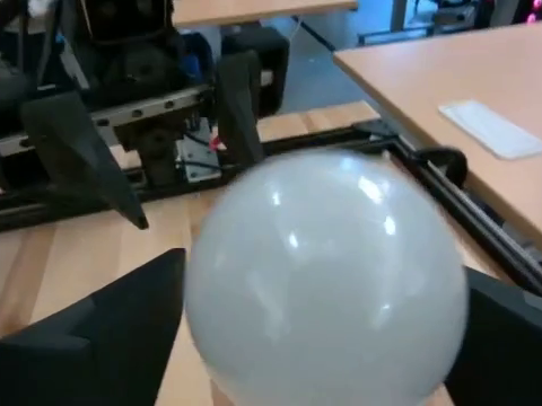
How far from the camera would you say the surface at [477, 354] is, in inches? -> approx. 3.0 inches
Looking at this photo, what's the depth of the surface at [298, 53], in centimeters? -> approx. 322.8 centimeters
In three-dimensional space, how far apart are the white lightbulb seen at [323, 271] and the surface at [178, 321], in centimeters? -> approx. 5.0 centimeters
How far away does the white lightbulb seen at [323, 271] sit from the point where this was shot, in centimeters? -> approx. 6.9 centimeters
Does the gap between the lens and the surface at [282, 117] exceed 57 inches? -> no
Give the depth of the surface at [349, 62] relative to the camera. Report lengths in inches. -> approx. 37.7 inches
